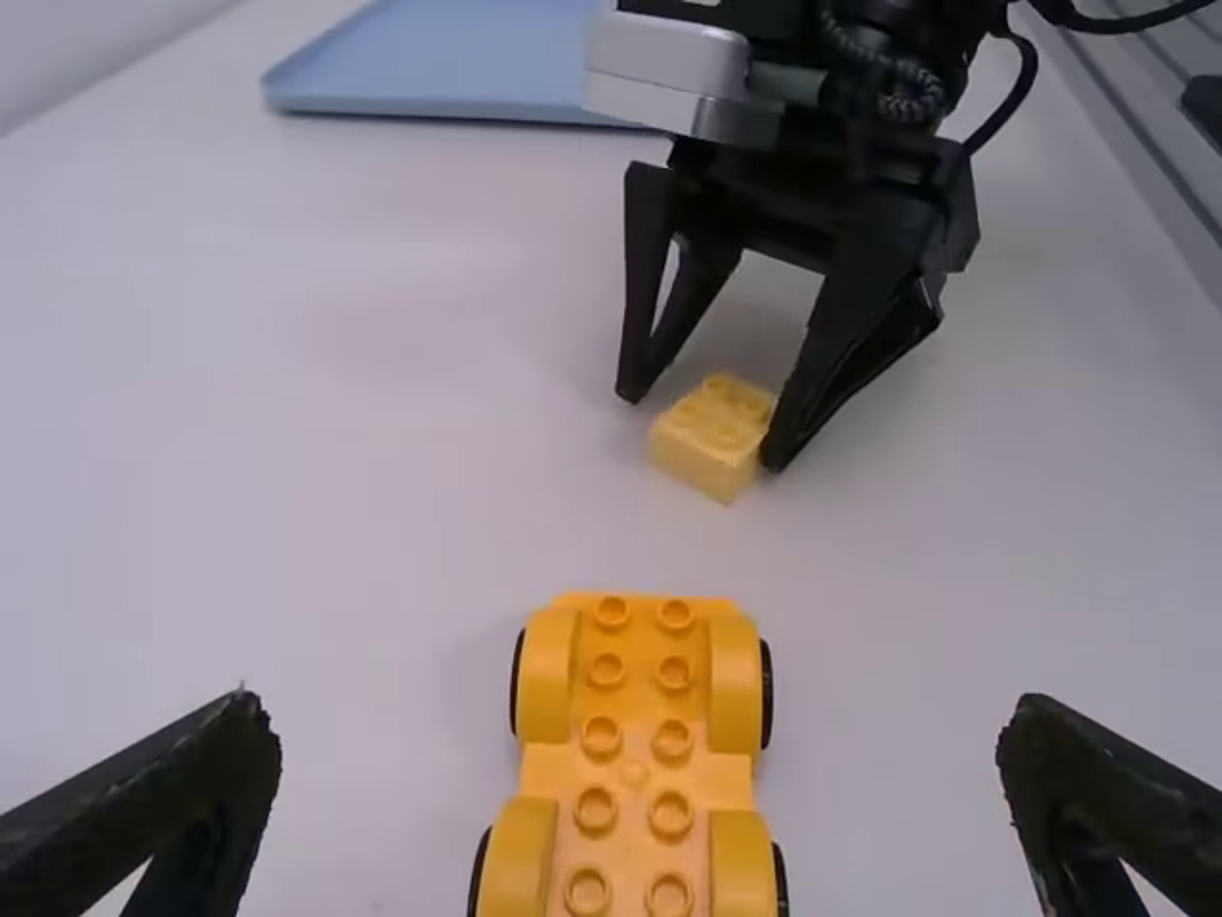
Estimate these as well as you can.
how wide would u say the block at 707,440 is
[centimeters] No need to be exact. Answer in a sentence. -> The width of the block at 707,440 is 3 cm.
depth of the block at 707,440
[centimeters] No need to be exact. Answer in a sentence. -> In camera coordinates, the block at 707,440 has a depth of 24 cm.
